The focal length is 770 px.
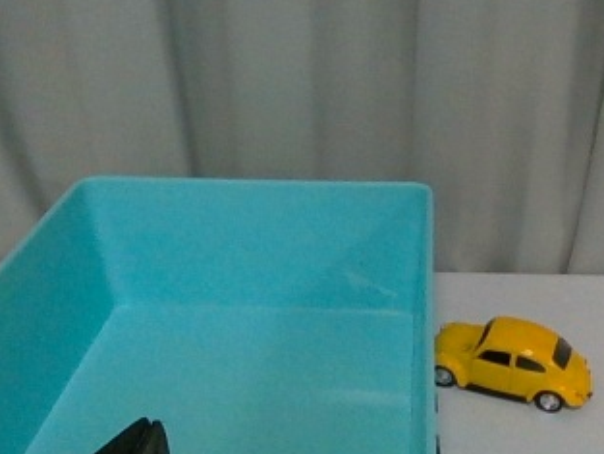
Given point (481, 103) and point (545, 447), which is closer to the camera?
point (545, 447)

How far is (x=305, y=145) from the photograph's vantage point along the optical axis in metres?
0.566

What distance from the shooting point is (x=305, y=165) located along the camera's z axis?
575mm

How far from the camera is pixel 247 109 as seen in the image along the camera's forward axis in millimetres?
557

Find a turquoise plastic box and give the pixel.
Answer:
(263, 217)

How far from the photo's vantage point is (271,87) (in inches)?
21.49

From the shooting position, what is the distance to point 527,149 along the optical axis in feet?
1.798

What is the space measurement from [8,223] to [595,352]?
46.0cm

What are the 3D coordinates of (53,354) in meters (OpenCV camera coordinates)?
(-0.154, 0.080, 0.501)

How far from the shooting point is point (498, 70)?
51.9cm

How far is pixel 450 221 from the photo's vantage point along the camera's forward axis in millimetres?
589

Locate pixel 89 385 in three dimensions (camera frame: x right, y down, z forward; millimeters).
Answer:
(-135, 102, 510)

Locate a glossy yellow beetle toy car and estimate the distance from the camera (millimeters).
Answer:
(514, 362), 457 millimeters

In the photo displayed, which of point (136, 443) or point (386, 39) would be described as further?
point (386, 39)

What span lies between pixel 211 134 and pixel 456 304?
22.2 centimetres

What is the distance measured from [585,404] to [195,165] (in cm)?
32.7

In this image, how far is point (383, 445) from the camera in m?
0.444

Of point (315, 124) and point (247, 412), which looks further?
point (315, 124)

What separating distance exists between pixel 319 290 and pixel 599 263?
0.225 metres
